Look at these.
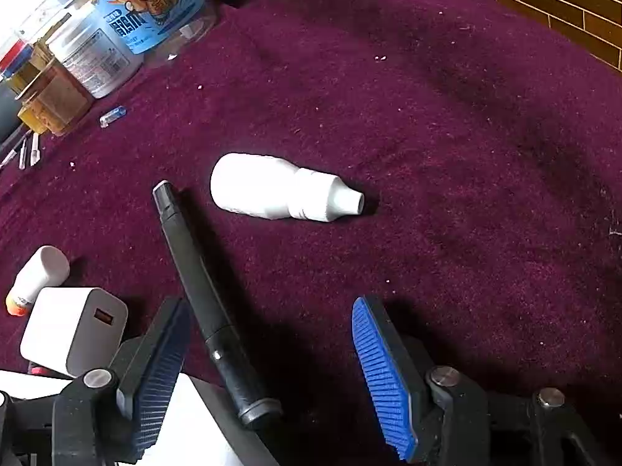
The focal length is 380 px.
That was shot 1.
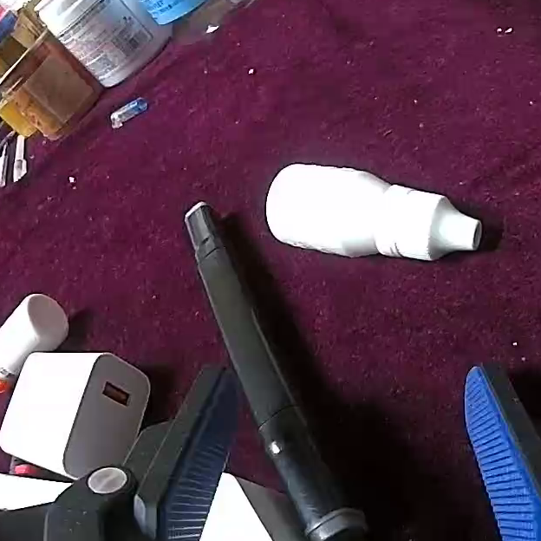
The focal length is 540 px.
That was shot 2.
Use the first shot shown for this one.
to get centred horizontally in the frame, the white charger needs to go right.
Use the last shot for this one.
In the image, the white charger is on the left.
